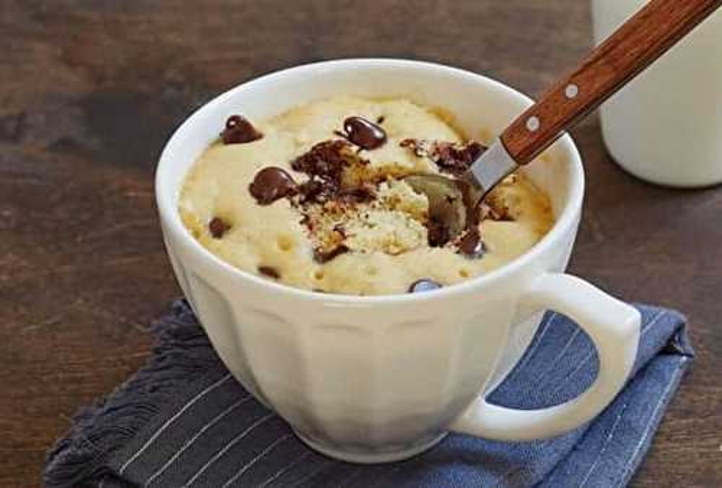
how about the surface at (314,389), is it farther than 0.3 m from the camera Yes
In this picture, how far from the camera is the mug rim at (340,298)? Use meters. Round it. 0.48 m from the camera.
the depth at the surface at (264,228)? Use meters. Round it. About 0.51 m from the camera.
Any idea how far the mug rim at (340,298) is from the surface at (264,228)? Use meters. Round it. About 0.04 m apart.
